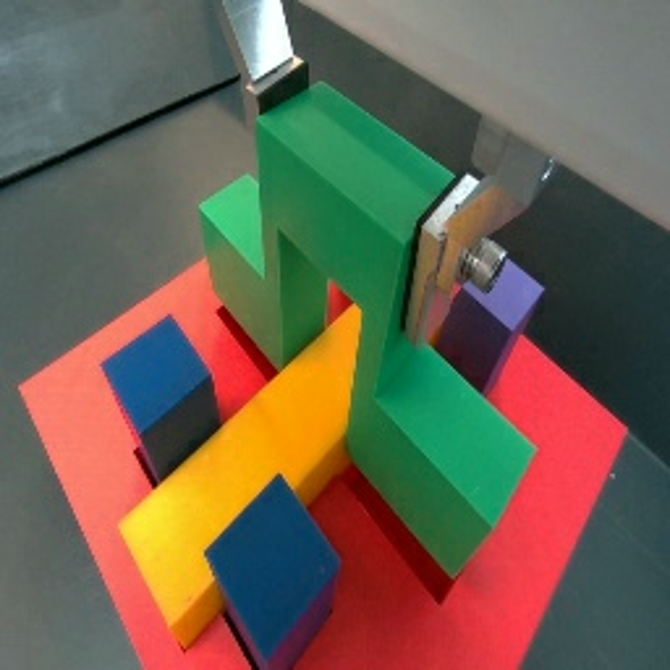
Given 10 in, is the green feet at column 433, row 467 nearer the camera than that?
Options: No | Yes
Yes
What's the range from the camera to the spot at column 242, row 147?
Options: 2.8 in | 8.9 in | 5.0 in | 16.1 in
16.1 in
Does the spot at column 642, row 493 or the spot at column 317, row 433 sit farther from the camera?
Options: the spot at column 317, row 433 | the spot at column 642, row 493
the spot at column 642, row 493
